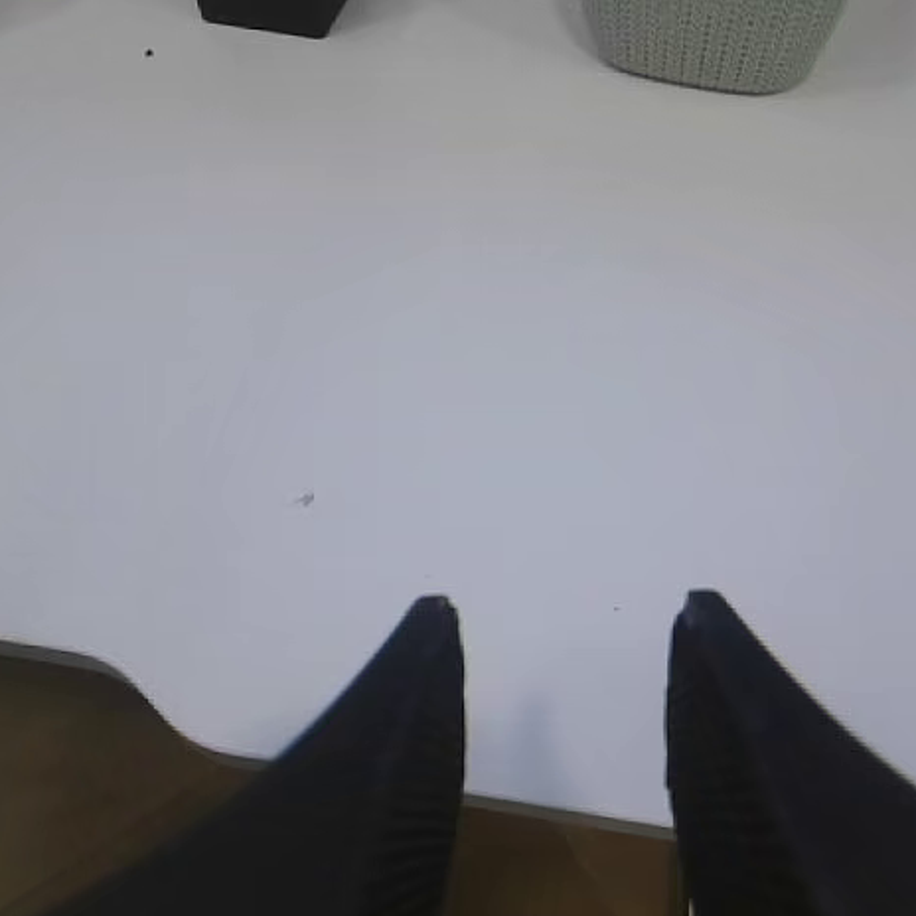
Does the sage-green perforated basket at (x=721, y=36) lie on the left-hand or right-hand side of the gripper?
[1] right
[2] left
1
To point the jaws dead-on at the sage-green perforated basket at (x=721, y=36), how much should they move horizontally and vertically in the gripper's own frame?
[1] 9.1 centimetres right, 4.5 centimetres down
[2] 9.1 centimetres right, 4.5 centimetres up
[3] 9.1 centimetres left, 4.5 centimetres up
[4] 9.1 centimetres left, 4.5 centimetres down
2
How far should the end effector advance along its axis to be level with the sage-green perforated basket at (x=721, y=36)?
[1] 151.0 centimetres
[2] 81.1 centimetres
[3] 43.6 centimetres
3
